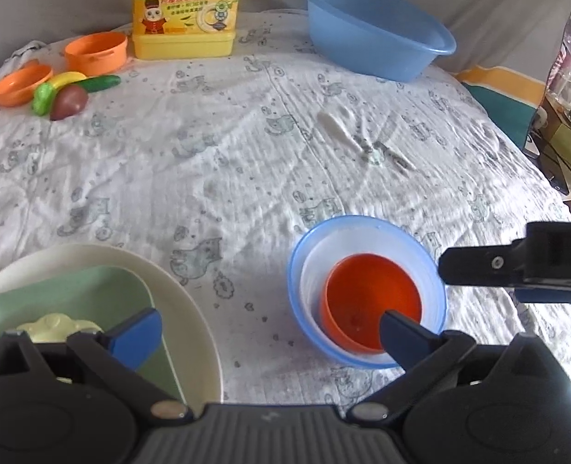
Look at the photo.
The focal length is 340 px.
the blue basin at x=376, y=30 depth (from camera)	0.38 metres
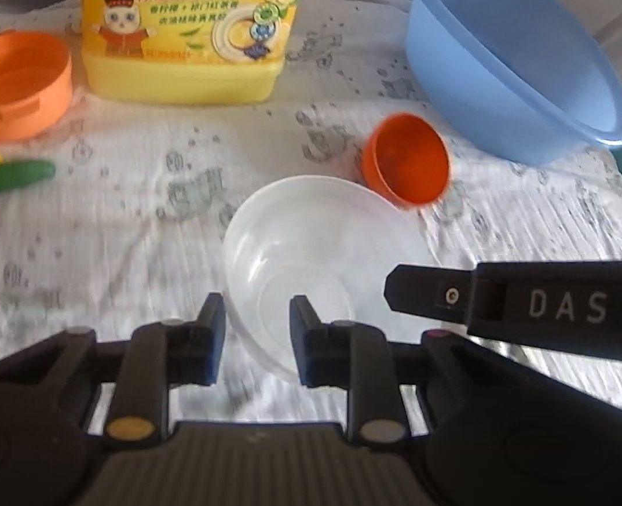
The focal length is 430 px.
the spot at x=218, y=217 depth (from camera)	0.25 metres
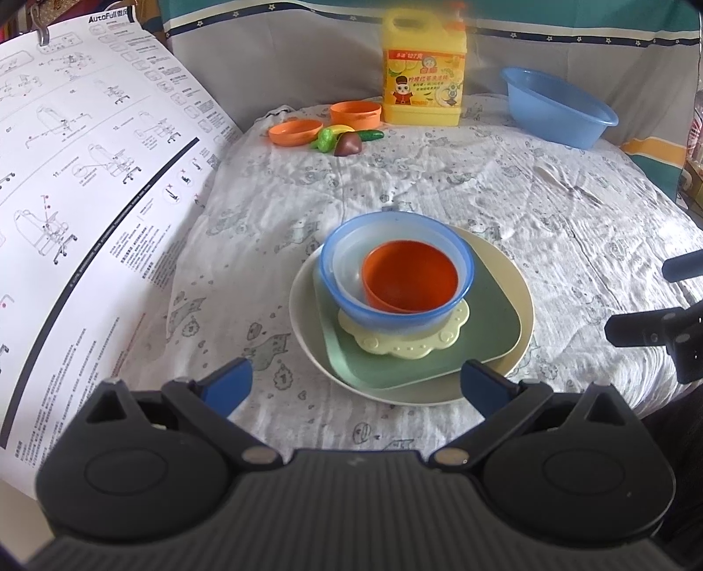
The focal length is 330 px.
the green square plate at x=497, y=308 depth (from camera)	0.23 metres
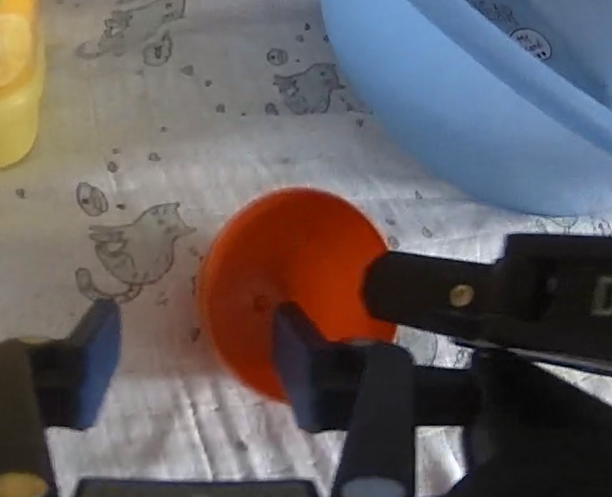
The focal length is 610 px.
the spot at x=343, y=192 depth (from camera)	0.25 metres
